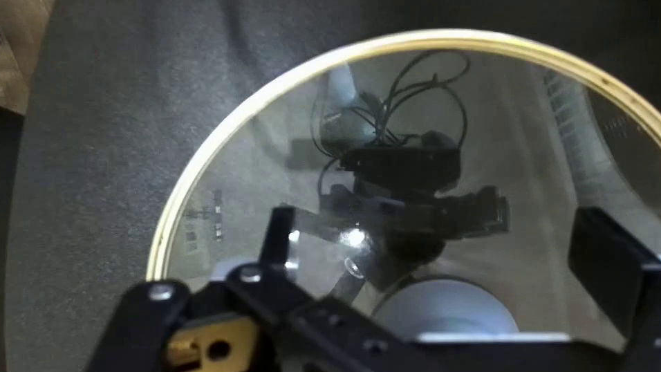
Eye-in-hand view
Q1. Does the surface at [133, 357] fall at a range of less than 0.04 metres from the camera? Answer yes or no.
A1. No.

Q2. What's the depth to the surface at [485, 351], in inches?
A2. 3.7 inches.

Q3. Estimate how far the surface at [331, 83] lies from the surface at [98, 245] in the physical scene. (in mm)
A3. 140 millimetres.

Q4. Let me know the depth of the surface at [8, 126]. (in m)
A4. 0.557 metres.

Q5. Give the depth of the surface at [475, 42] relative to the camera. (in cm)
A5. 19.9 centimetres.

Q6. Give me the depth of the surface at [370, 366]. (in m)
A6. 0.081 metres.

